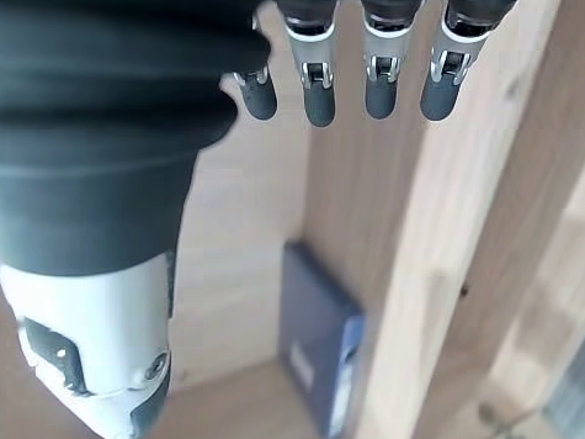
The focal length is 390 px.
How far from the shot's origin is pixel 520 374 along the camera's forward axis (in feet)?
2.474

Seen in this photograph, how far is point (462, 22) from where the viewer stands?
12.0 centimetres

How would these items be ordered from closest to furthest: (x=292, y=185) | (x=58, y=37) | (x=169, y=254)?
(x=58, y=37) → (x=169, y=254) → (x=292, y=185)

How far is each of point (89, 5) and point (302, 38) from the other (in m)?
0.114

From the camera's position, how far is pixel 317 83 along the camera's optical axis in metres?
0.170

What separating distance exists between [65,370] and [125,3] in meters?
0.060

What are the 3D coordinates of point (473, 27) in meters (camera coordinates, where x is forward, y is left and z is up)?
(0.123, -0.058, 0.062)

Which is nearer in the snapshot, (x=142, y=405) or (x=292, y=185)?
(x=142, y=405)

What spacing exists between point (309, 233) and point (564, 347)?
48.8 centimetres

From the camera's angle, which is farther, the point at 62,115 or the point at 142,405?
the point at 142,405

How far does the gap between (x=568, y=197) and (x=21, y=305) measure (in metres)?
0.739

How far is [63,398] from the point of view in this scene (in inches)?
2.92

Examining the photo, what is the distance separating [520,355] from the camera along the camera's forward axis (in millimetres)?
746

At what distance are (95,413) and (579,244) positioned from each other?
29.01 inches

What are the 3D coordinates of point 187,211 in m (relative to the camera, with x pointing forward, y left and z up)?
(0.536, 0.143, 0.012)

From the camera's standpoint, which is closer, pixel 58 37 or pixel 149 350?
pixel 58 37

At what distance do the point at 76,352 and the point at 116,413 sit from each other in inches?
0.81

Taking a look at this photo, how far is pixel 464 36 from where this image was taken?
12.9 cm

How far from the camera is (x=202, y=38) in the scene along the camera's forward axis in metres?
0.053

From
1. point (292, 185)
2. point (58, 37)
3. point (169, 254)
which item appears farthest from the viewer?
point (292, 185)

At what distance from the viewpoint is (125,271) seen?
0.213 feet

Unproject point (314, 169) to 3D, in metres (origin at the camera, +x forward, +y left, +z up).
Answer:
(0.577, -0.033, 0.075)

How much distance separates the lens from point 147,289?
0.070 m
